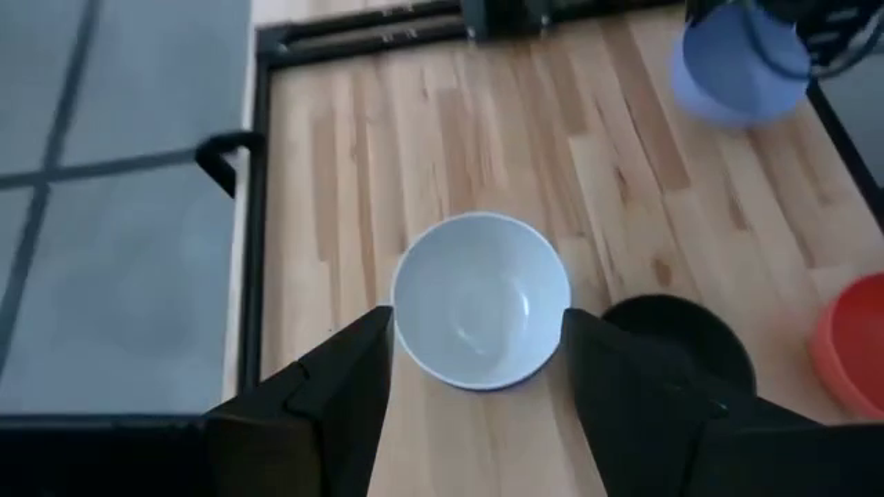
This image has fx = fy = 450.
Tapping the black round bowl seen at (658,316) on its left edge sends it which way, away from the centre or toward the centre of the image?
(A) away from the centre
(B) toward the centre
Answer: (A) away from the centre
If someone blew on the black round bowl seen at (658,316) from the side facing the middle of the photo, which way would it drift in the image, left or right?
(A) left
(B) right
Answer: (B) right
